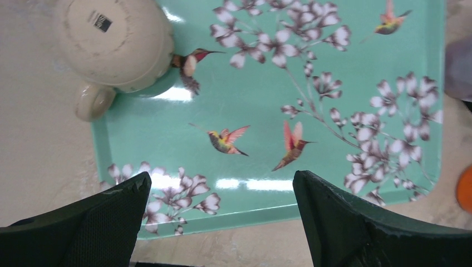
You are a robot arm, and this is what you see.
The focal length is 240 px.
hmm, the tray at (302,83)... left of my hand or right?
A) left B) right
B
Looking at this frame, how far are the fingertips from the cream mug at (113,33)?
A) 15 cm B) 32 cm C) 7 cm
A
How much more must the gripper move forward for its fingers to be level with the tray?
A) 17 cm B) 28 cm
A
